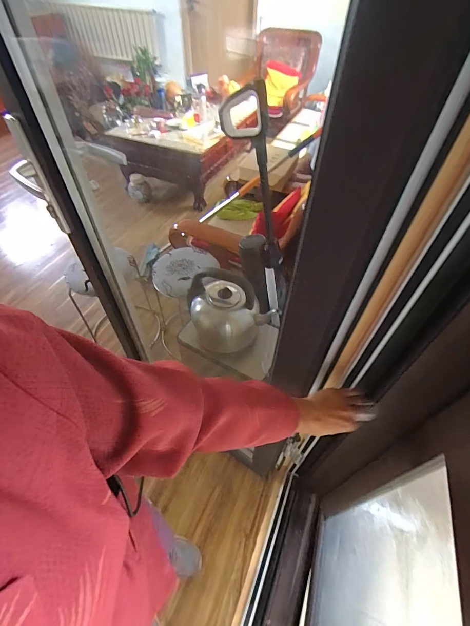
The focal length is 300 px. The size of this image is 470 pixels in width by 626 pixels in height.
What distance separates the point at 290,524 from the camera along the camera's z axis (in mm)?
1059

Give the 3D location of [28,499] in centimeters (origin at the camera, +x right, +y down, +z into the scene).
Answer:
(-10.6, 9.6, 15.5)

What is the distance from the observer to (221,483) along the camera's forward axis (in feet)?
3.794

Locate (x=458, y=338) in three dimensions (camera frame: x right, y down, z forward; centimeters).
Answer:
(29.8, 3.5, 40.3)

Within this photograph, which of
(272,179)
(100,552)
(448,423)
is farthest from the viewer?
(272,179)

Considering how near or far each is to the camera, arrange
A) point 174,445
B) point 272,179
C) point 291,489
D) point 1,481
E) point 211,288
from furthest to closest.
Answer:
1. point 272,179
2. point 291,489
3. point 211,288
4. point 174,445
5. point 1,481

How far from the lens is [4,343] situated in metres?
0.154

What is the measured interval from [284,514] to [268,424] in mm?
908

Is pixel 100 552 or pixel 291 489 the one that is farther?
pixel 291 489

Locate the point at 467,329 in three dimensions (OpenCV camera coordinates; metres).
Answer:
(0.299, 0.021, 0.390)

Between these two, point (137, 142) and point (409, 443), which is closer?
point (409, 443)

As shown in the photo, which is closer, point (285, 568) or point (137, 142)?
point (285, 568)

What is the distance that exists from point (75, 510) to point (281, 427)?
0.953 feet

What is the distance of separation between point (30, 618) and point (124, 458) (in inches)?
4.29

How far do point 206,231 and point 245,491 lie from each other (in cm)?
115.4

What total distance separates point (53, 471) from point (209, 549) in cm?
112.6

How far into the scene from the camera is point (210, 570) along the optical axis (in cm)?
99.8

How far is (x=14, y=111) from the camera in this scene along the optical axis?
51.8 centimetres

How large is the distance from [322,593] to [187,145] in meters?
2.295

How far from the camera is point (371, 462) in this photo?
2.323 ft

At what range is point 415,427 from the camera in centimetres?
51.2

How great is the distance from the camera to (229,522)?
107.7cm

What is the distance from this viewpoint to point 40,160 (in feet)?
1.860
